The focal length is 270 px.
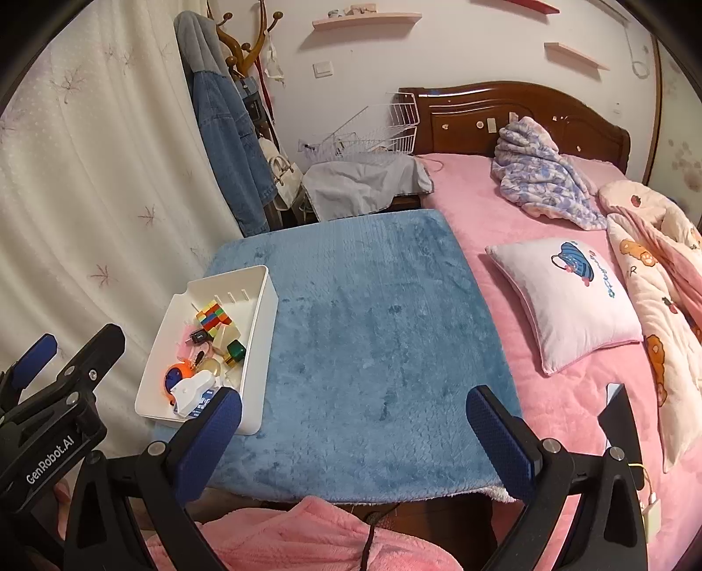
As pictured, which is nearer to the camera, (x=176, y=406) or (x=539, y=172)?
(x=176, y=406)

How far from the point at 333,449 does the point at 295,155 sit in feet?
3.97

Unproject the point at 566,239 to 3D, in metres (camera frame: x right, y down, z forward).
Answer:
(0.595, -0.198, 0.573)

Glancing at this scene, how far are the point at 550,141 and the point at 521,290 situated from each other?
3.345 ft

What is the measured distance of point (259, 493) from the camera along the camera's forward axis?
0.32 metres

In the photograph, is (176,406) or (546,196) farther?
(546,196)

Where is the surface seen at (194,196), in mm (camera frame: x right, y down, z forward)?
(-474, -335, 643)

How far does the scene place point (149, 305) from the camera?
486 mm

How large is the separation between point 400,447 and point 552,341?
16.32 inches

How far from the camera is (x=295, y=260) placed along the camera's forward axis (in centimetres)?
64.0

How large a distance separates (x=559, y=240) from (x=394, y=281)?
50.7 cm

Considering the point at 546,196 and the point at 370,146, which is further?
the point at 370,146

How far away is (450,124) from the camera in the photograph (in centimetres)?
108.2

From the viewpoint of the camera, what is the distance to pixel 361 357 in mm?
448

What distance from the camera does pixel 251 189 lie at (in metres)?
0.88

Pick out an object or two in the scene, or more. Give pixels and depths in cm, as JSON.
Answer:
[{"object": "headboard", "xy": [504, 110], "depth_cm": 97.4}]

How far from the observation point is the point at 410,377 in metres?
0.41

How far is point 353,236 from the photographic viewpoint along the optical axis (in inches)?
26.14
